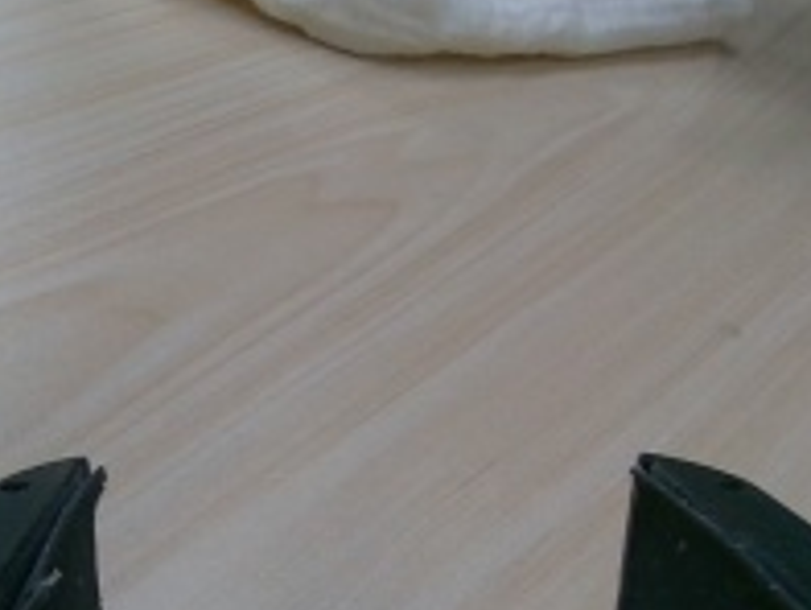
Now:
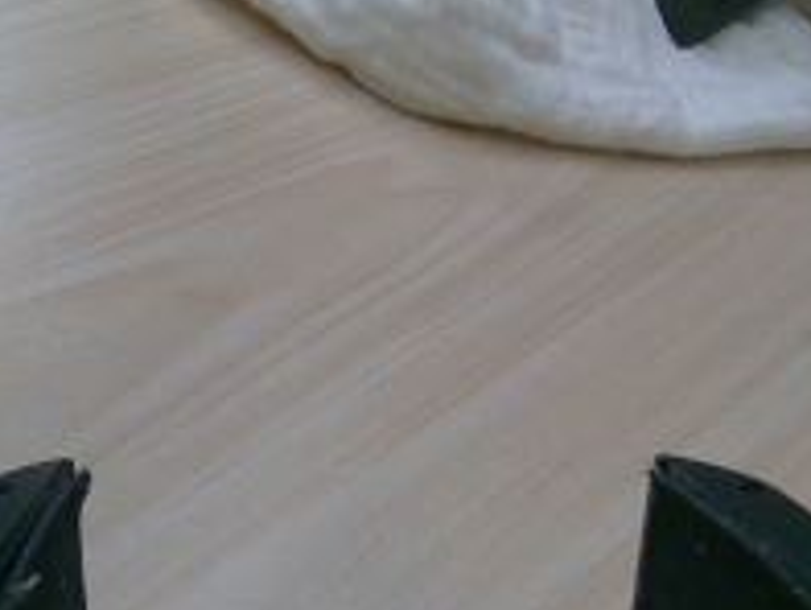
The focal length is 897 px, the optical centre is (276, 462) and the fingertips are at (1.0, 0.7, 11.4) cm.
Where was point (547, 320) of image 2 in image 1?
[474, 322]
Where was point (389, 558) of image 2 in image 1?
[319, 558]
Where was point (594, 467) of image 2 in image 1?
[520, 463]
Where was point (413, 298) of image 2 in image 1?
[344, 306]
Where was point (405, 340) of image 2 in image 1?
[335, 346]
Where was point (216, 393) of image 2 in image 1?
[148, 404]
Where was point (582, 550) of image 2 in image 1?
[509, 542]
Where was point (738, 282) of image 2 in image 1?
[659, 279]
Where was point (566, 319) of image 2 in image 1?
[492, 321]
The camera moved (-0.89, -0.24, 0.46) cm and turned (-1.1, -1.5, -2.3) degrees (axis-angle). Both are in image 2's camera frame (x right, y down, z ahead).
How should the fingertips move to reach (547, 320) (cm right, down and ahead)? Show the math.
In image 1: (474, 322)
Lens distortion: small
Without the rotation = (474, 322) rotated by (1.1, 1.5, 2.3) degrees = (505, 312)
Disparity in x = 505 - 547 = -42 px
Pixels from centre = 505 - 276 = 229 px
Depth = (focal length × move right - pixels from centre × move ahead) / disparity = (897 × (-0.89) - 229 × 0.46) / (-42) = (-798.33 - 105.34) / (-42) = -903.67 / (-42) = 21.5 cm
Right of the camera = (x - centre x) × depth / focal length = (547 - 276) × 21.5 / 897 = 6.5 cm
Down from the camera = (y - centre y) × depth / focal length = (320 - 462) × 21.5 / 897 = -3.4 cm
From the fingertips = (right, down, depth) - fingertips = (6.5, -3.4, 21.5) - (1.0, 0.7, 11.4) = (5.5, -4.1, 10.1) cm
Between the fingers? no
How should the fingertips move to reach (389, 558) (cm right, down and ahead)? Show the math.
In image 1: (319, 558)
Lens distortion: small
Without the rotation = (319, 558) rotated by (1.1, 1.5, 2.3) degrees = (339, 543)
Disparity in x = 339 - 389 = -50 px
Pixels from centre = 339 - 276 = 63 px
Depth = (focal length × move right - pixels from centre × move ahead) / disparity = (897 × (-0.89) - 63 × 0.46) / (-50) = (-798.33 - 28.98) / (-50) = -827.31 / (-50) = 16.5 cm
Right of the camera = (x - centre x) × depth / focal length = (389 - 276) × 16.5 / 897 = 2.1 cm
Down from the camera = (y - centre y) × depth / focal length = (558 - 462) × 16.5 / 897 = 1.8 cm
From the fingertips = (right, down, depth) - fingertips = (2.1, 1.8, 16.5) - (1.0, 0.7, 11.4) = (1.1, 1.1, 5.1) cm
Between the fingers? no
